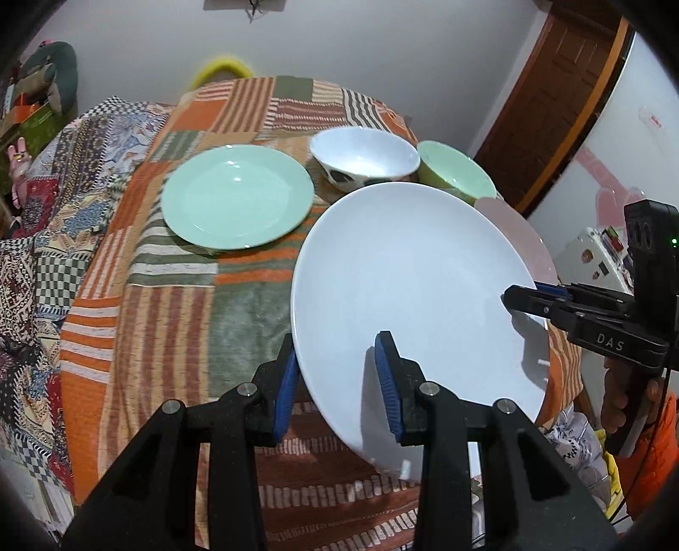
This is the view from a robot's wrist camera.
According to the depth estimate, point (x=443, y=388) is 8 cm from the camera.
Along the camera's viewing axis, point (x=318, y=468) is 14 cm out.
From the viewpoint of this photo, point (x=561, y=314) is 12 cm away.
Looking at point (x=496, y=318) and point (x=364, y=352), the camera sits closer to point (x=364, y=352).
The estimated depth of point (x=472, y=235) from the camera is 18 cm.
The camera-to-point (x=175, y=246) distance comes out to 24 cm.
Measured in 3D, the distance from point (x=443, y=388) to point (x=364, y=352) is 6 cm.
